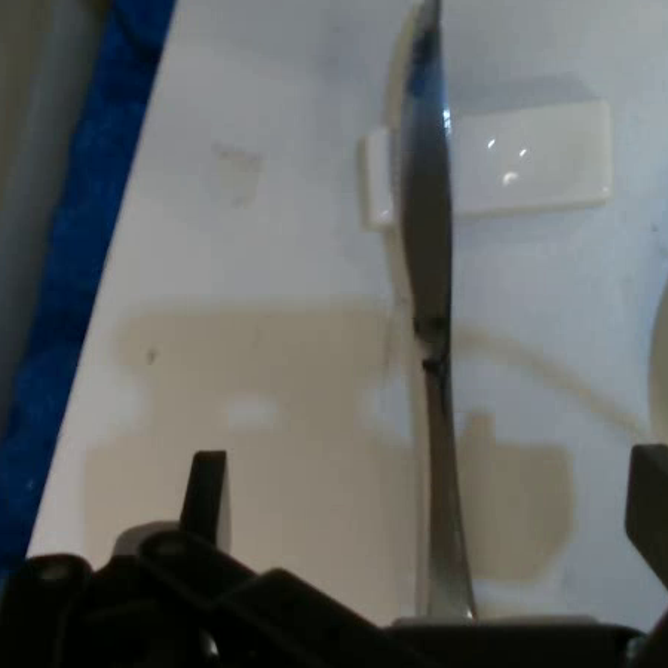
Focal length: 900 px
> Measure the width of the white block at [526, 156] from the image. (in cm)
Somewhere near 3.1 cm.
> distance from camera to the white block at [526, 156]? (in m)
0.278 m or so.
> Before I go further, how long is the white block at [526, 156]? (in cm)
I'd put the white block at [526, 156] at 4.7 cm.
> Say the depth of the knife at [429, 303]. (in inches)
About 11.3 in from the camera.
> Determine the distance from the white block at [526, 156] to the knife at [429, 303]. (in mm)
Around 54 mm.
